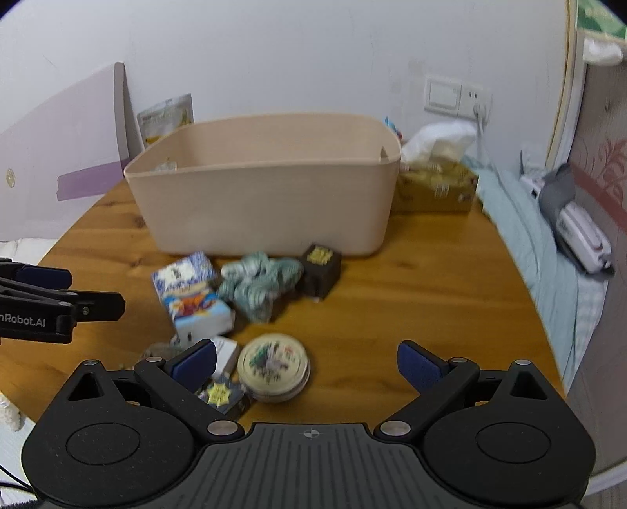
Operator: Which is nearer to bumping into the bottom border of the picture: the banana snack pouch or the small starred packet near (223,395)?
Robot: the small starred packet
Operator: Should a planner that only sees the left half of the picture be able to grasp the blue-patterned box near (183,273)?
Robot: yes
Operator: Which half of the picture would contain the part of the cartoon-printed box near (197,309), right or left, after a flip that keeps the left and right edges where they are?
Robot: left
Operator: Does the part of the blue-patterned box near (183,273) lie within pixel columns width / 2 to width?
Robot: no
